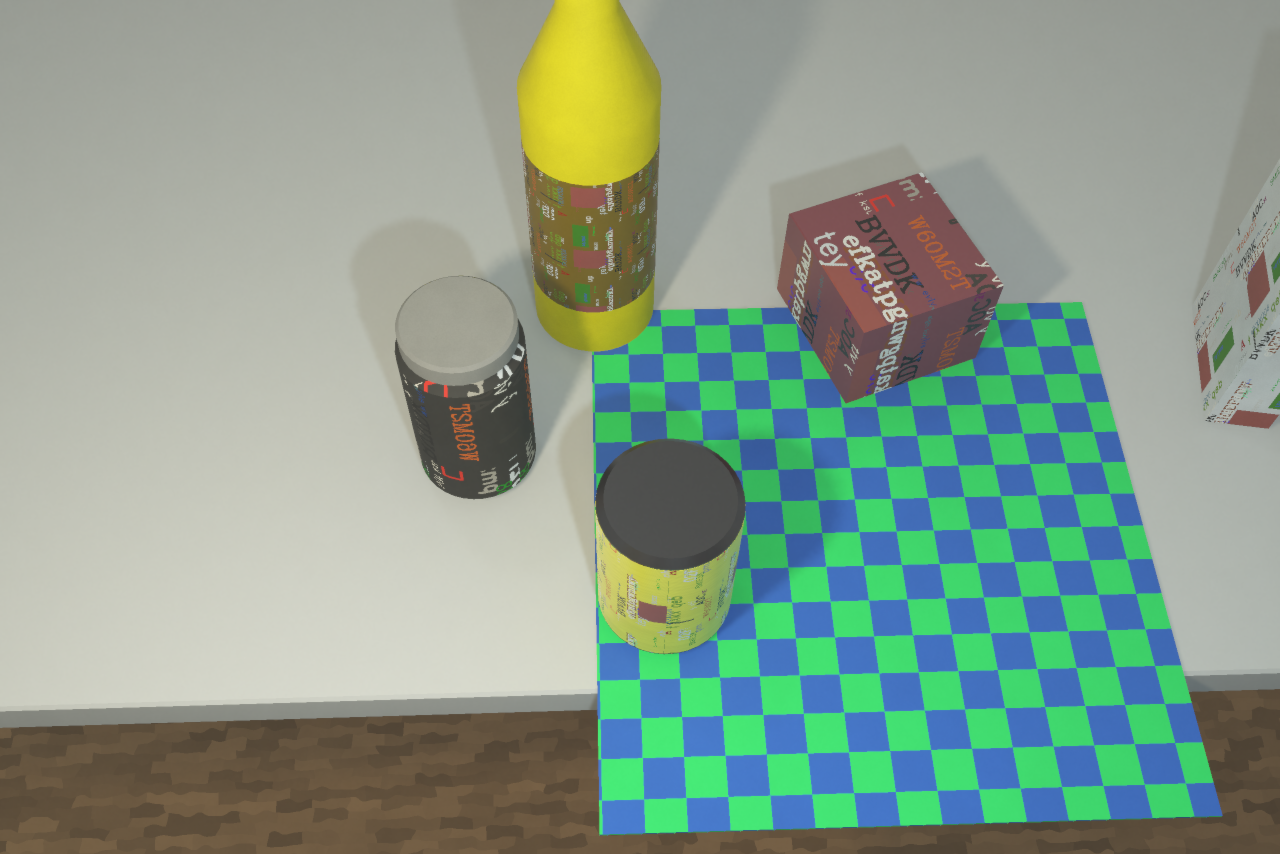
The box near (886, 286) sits 75.8 cm from the camera.
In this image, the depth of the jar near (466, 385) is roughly 66.8 cm.
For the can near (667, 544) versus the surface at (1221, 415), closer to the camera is the can near (667, 544).
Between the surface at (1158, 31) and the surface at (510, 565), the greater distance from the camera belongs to the surface at (1158, 31).
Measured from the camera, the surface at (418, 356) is 65.9 cm away.
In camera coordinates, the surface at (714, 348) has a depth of 82.4 cm.
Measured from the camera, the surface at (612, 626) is 71.0 cm away.
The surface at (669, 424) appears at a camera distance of 79.3 cm.
